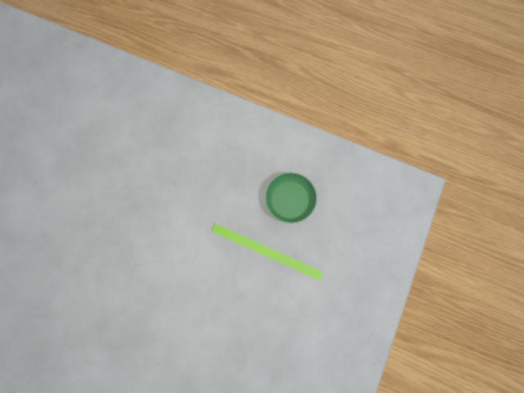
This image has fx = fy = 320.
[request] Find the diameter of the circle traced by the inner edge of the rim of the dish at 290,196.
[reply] 6.1 centimeters
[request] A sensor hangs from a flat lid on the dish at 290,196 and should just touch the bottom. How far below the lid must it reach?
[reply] 1.5 centimeters
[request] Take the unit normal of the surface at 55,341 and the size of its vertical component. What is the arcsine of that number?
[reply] 90 degrees
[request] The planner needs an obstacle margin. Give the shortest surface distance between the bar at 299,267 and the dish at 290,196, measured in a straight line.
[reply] 3.6 centimeters
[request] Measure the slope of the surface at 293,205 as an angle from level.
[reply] 0 degrees
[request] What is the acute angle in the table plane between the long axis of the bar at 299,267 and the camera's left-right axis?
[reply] 24 degrees
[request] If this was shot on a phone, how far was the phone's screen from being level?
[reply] 11 degrees
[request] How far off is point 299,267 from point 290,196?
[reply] 8.8 centimeters
